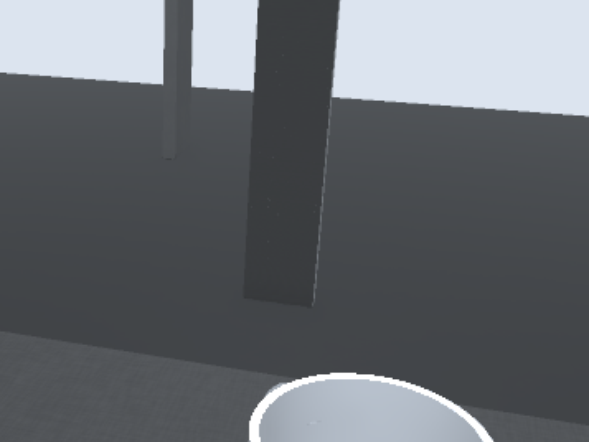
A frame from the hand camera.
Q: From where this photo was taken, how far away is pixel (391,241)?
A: 270.9 cm.
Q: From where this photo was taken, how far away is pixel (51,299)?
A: 213.1 cm.
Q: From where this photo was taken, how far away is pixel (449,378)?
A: 193.1 cm.
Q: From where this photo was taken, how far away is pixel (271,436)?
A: 26.8 cm.
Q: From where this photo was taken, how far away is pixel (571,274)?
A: 256.0 cm.
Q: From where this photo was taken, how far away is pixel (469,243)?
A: 274.4 cm.
